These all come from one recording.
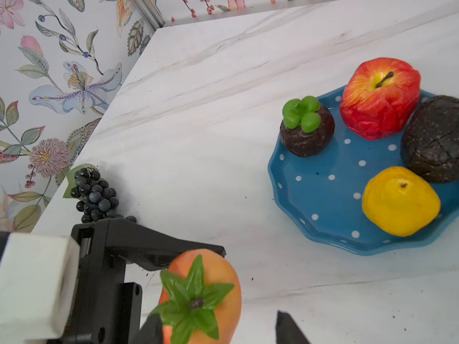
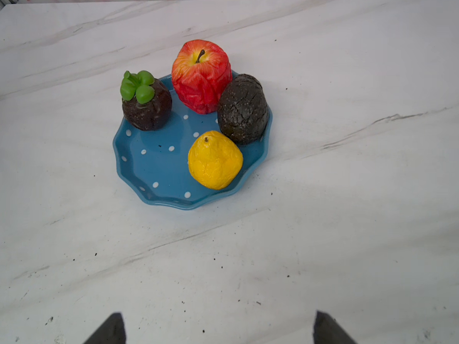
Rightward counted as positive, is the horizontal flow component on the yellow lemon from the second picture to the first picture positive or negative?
Positive.

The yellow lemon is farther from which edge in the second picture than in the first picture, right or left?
Right.

